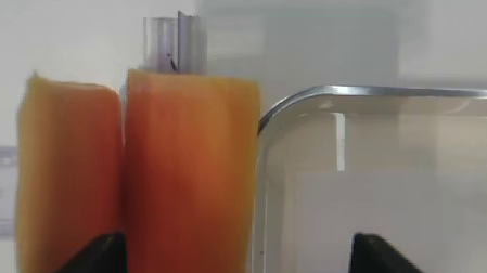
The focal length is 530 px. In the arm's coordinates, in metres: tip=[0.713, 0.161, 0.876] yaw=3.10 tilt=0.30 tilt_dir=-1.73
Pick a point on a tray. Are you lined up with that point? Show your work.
Tray: at (466, 177)
Going straight down, the gripper lands at: (238, 248)
Offset right in the picture ≈ 0.095 m
Offset up in the picture ≈ 0.003 m
Picture right, in the arm's axes = (cos(yaw), sin(yaw)) = (cos(3.10), sin(3.10)) = (-0.999, 0.042)
Picture up, in the arm's axes = (-sin(yaw), cos(yaw)) = (-0.042, -0.999)
Move = offset right · picture right + offset up · picture up = 0.095 · (-0.999, 0.042) + 0.003 · (-0.042, -0.999) = (-0.095, 0.001) m
Goal = tip + move = (0.713, 0.161) + (-0.095, 0.001) = (0.618, 0.162) m
Distance to move = √((-0.095)² + 0.001²) = 0.095 m
Lined up (within 0.02 m)? 0.095 ≥ 0.02, so no
